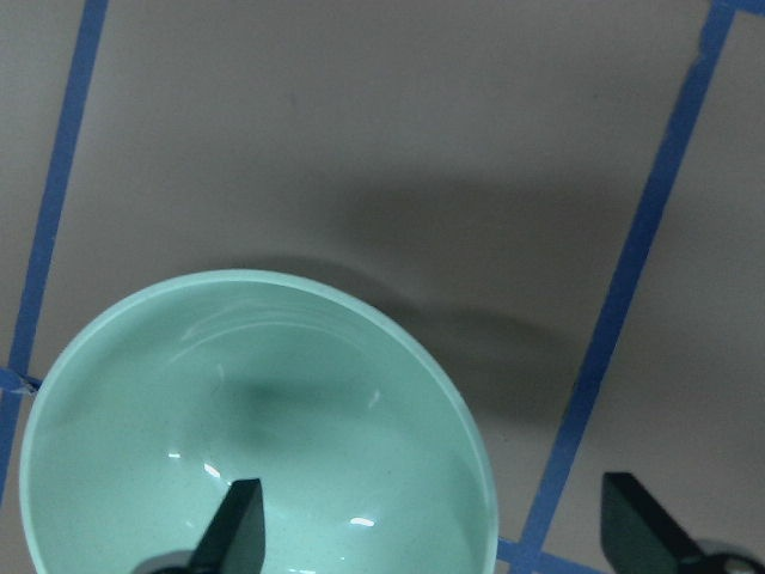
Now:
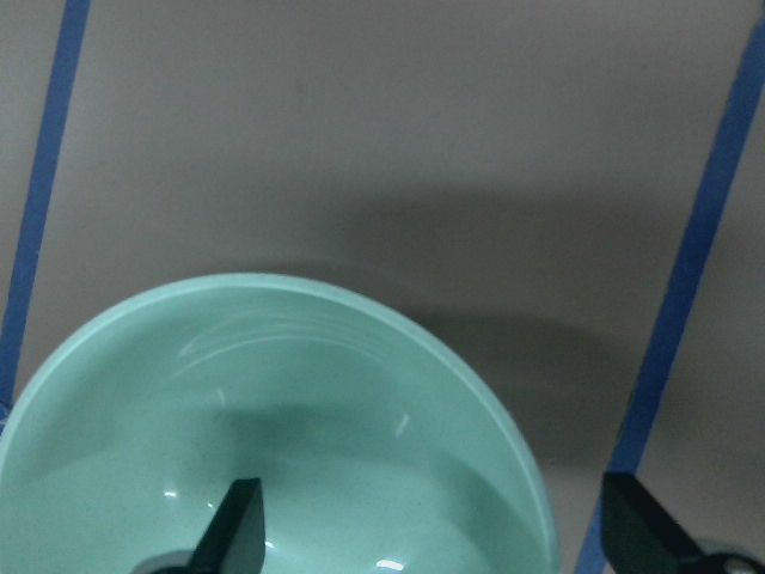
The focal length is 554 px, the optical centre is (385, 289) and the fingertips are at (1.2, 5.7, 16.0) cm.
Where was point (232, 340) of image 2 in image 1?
[229, 325]
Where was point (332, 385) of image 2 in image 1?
[316, 367]
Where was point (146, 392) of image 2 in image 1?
[153, 369]
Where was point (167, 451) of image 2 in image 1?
[170, 419]
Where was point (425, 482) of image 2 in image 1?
[394, 453]
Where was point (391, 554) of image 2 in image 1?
[363, 513]
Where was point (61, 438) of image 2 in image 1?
[82, 406]
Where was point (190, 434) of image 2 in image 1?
[191, 405]
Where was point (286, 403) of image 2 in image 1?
[275, 379]
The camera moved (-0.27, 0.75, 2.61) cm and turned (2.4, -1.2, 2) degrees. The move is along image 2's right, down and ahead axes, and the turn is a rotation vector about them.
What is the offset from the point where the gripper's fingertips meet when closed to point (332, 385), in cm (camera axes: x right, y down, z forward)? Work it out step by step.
Match in image 1: (316, 367)
Lens distortion: small
With the camera's turn undone = (316, 367) rotated by (-2.4, 1.2, -2) degrees = (330, 393)
Disparity in y = 393 − 385 = 8 px, too small to triangulate
Depth by eye ≈ 18.8 cm
Right of the camera = (x − centre x) × depth / focal length = (332 − 385) × 18.8 / 554 = -1.8 cm
Down from the camera = (y − centre y) × depth / focal length = (385 − 289) × 18.8 / 554 = 3.3 cm
Offset = (right, down, depth) − fingertips = (-1.8, 3.3, 18.8) − (1.2, 5.7, 16.0) = (-3.0, -2.4, 2.8) cm
Is that point where the fingertips would close? no
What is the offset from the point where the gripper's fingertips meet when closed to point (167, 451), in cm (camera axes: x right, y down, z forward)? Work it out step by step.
Match in image 1: (170, 419)
Lens distortion: small
With the camera's turn undone = (170, 419) rotated by (-2.4, 1.2, -2) degrees = (186, 450)
Disparity in x = 186 − 167 = 19 px
Pixels from centre = 186 − 385 = -199 px
Depth = (focal length × move right − pixels from centre × move ahead) / disparity = (554 × (-0.27) − (-199) × 2.61) / 19 = (-149.58 − (-519.39)) / 19 = 369.81 / 19 = 19.5 cm
Right of the camera = (x − centre x) × depth / focal length = (167 − 385) × 19.5 / 554 = -7.7 cm
Down from the camera = (y − centre y) × depth / focal length = (451 − 289) × 19.5 / 554 = 5.7 cm
Offset = (right, down, depth) − fingertips = (-7.7, 5.7, 19.5) − (1.2, 5.7, 16.0) = (-8.9, 0.0, 3.5) cm
Is that point where the fingertips would close? no
